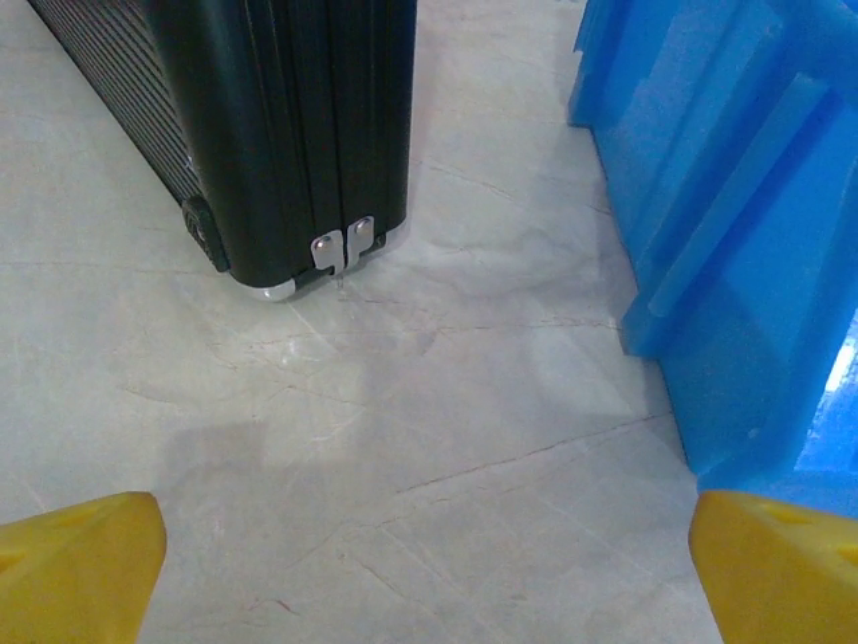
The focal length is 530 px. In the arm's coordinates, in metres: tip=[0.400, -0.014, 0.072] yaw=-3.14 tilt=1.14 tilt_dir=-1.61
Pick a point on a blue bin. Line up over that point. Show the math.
Blue bin: at (731, 228)
Spot straight below the gripper: (407, 593)
Offset right in the image ≈ 0.072 m
Offset up in the image ≈ 0.064 m
Image right, in the arm's axes = (cos(yaw), sin(yaw)) = (cos(-3.14), sin(-3.14)) = (-1.000, -0.002)
Image up, in the arm's axes = (-sin(yaw), cos(yaw)) = (0.002, -1.000)
Move = offset right × image right + offset up × image up = 0.072 × (-1.000, -0.002) + 0.064 × (0.002, -1.000) = (-0.072, -0.064) m
Goal = tip + move = (0.400, -0.014) + (-0.072, -0.064) = (0.328, -0.078) m
Distance to move = √((-0.072)² + (-0.064)²) = 0.096 m
Lined up already (within 0.02 m)? 0.096 ≥ 0.02, so no
